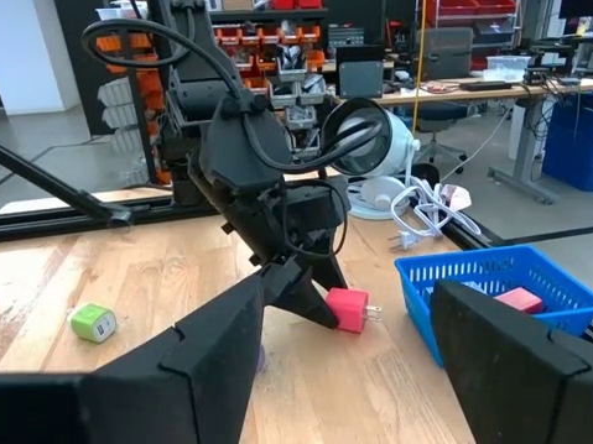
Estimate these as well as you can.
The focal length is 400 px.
1. Estimate how far from the lens the pink block @ (347,301) is. Measure in cm.
39.5 cm from the camera.
2. Not the length, the width: how wide is the pink block @ (347,301) in cm?
Best guess: 3.4 cm.
